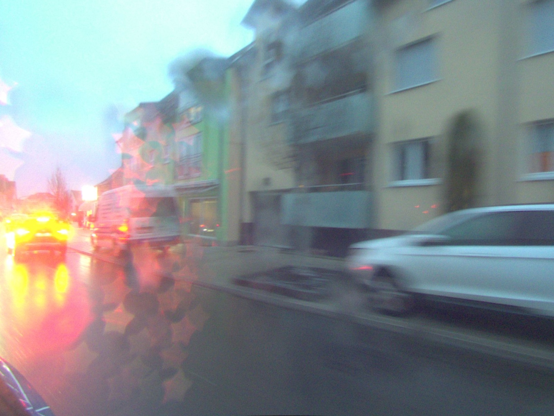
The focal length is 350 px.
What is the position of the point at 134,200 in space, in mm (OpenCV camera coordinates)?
(-4970, -243, 12246)

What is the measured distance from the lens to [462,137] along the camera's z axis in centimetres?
802

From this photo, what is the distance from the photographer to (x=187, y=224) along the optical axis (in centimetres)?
1314

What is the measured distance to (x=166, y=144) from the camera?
2105 centimetres

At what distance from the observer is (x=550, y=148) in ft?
24.6

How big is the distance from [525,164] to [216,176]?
39.2 ft

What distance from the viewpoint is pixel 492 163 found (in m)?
8.18

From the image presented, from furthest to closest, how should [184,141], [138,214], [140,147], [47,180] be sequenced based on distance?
[47,180] > [140,147] > [184,141] > [138,214]

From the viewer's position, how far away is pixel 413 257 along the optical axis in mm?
4979

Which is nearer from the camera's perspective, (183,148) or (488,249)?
(488,249)

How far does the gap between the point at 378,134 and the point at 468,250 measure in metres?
6.67

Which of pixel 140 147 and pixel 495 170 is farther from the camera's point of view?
pixel 140 147

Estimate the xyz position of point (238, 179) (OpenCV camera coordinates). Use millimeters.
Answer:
(-1775, -1250, 15800)

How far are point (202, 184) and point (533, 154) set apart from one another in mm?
12959

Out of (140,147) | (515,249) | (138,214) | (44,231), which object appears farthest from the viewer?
(140,147)

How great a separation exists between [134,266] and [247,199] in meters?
5.75

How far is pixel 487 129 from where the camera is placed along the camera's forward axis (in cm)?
829

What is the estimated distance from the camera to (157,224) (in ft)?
41.1

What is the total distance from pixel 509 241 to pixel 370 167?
682cm

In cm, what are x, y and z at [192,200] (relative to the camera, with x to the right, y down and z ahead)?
(-444, -40, 1826)

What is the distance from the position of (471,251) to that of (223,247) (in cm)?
1211

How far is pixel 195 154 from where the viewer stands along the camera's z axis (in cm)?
1798

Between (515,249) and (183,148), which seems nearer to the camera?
(515,249)
